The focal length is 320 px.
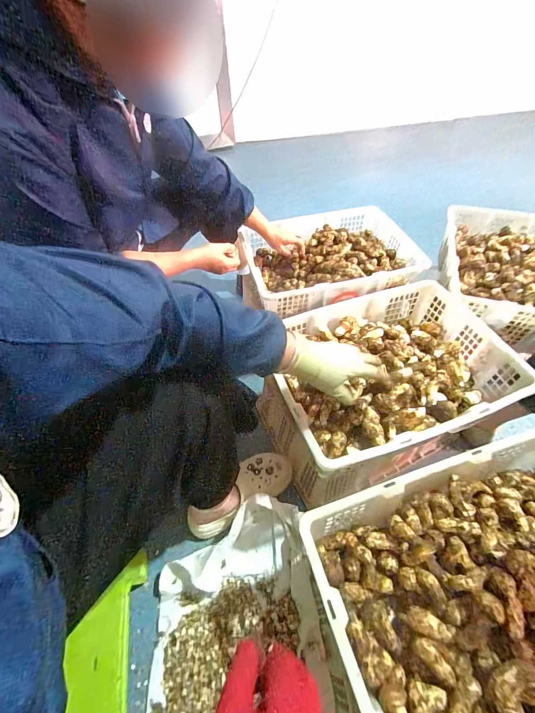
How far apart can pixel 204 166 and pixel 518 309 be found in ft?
2.65

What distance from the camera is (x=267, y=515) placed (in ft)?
2.46

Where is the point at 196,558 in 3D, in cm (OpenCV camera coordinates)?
(-15.9, 45.2, 72.0)

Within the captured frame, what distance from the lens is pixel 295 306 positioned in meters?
0.86

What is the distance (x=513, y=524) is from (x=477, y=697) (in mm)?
231

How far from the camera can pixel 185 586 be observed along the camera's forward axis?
666 mm

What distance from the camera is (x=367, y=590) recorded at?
49.5cm

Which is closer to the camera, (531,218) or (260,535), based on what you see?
(260,535)

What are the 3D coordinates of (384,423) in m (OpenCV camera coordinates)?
(0.220, 0.126, 0.605)

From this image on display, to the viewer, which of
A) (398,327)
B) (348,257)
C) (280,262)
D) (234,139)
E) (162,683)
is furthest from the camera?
(234,139)

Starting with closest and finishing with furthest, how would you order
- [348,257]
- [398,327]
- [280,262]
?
[398,327] → [348,257] → [280,262]

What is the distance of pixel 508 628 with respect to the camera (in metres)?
0.40

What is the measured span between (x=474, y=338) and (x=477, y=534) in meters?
0.42

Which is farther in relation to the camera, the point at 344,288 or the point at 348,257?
the point at 348,257

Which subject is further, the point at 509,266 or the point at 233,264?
the point at 509,266

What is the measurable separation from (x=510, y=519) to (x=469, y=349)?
0.37m

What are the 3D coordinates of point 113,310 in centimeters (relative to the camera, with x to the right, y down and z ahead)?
(-12.4, -3.7, 25.9)

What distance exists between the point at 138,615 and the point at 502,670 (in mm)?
640

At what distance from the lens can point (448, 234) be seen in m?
1.02

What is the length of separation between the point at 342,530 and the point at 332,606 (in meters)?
0.15

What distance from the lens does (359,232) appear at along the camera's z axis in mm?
1084

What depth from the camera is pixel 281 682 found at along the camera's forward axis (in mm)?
235

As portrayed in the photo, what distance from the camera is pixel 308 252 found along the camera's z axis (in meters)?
1.01
